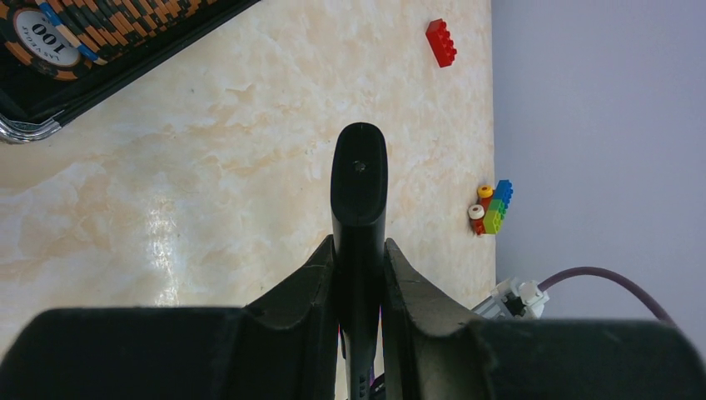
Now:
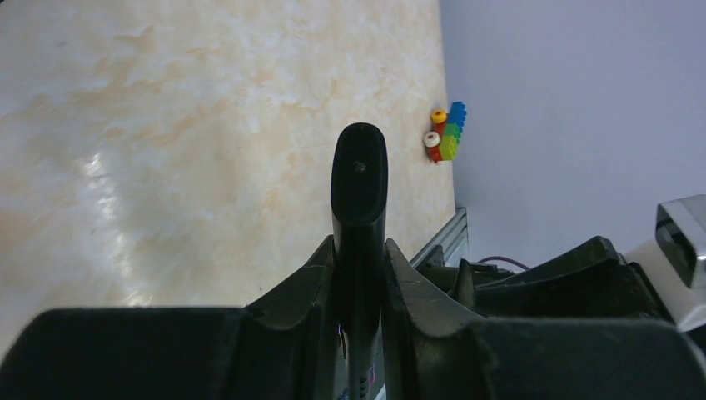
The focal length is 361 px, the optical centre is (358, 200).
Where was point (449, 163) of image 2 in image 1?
[492, 237]
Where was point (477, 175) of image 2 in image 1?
[521, 255]
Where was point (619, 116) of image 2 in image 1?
[675, 211]
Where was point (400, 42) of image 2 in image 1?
[452, 120]
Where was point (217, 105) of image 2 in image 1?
[291, 151]
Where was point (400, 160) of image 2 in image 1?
[442, 226]
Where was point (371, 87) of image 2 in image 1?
[422, 156]
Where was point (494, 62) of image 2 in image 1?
[543, 147]
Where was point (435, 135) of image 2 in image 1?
[479, 208]
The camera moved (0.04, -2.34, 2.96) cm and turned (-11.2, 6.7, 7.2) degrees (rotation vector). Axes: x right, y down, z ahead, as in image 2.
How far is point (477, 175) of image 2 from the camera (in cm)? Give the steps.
Match in image 1: (521, 255)
Lens distortion: small
With the camera's turn undone = (521, 255) rotated by (11.2, -6.7, -7.2) degrees = (473, 166)
Parallax in y = 166 − 175 = -9 px, too small to triangulate
Estimated depth ≈ 84.5 cm
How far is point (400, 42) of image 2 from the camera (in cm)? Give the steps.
Match in image 1: (452, 120)
Lens distortion: small
With the camera's turn undone = (452, 120) rotated by (11.2, -6.7, -7.2) degrees = (397, 35)
Parallax in y = 35 − 42 = -7 px, too small to triangulate
Estimated depth ≈ 56.0 cm
